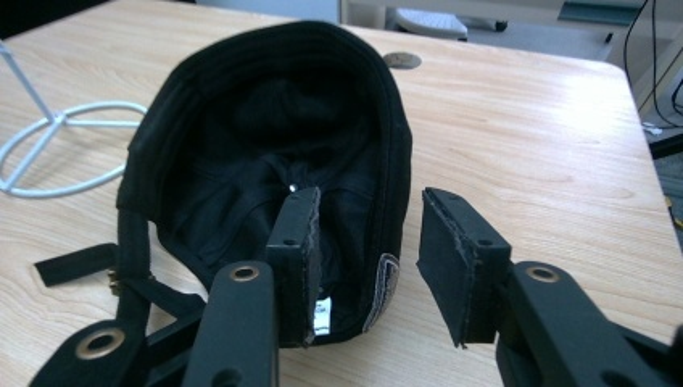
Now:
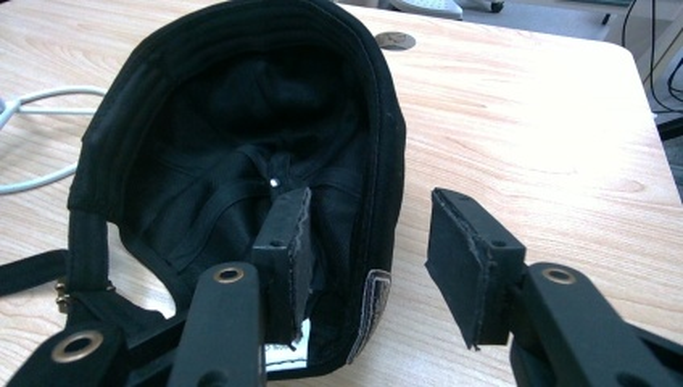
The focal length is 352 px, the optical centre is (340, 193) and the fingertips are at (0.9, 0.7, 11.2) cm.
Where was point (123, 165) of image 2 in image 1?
[161, 170]
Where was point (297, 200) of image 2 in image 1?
[307, 199]
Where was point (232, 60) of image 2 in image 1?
[257, 79]
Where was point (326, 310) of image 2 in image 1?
[341, 298]
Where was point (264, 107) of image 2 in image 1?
[285, 120]
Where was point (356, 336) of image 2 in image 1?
[371, 308]
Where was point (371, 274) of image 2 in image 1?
[383, 257]
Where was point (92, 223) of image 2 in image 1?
[136, 220]
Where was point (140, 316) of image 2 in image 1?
[181, 299]
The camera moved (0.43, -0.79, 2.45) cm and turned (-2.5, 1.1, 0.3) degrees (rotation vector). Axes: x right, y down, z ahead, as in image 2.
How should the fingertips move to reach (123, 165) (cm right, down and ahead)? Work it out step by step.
Same point in image 1: (161, 170)
Lens distortion: small
Corrected for the turn = (161, 170) rotated by (2.5, -1.1, -0.3) degrees = (152, 155)
Parallax in x = 152 - 123 = 29 px
Pixels from centre = 152 - 340 = -188 px
Depth = (focal length * move right - pixels from centre * move ahead) / parallax = (352 * 0.43 - (-188) * 2.45) / 29 = (151.36 - (-460.6)) / 29 = 611.96 / 29 = 21.1 cm
Right of the camera ≈ -13.2 cm
Down from the camera ≈ -1.7 cm
Offset = (right, down, depth) - fingertips = (-13.2, -1.7, 21.1) - (0.9, 0.7, 11.2) = (-14.1, -2.4, 9.9) cm
If I closed now, would that point be between the fingertips? no
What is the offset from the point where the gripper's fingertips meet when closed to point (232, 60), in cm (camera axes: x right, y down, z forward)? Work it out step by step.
Same point in image 1: (257, 79)
Lens distortion: small
Corrected for the turn = (257, 79) rotated by (2.5, -1.1, -0.3) degrees = (248, 62)
Parallax in x = 248 - 232 = 16 px
Pixels from centre = 248 - 340 = -92 px
Depth = (focal length * move right - pixels from centre * move ahead) / parallax = (352 * 0.43 - (-92) * 2.45) / 16 = (151.36 - (-225.4)) / 16 = 376.76 / 16 = 23.5 cm
Right of the camera = (x - centre x) * depth / focal length = (232 - 340) * 23.5 / 352 = -7.2 cm
Down from the camera = (y - centre y) * depth / focal length = (60 - 193) * 23.5 / 352 = -8.9 cm
Offset = (right, down, depth) - fingertips = (-7.2, -8.9, 23.5) - (0.9, 0.7, 11.2) = (-8.1, -9.6, 12.3) cm
If I closed now, would that point be between the fingertips? no
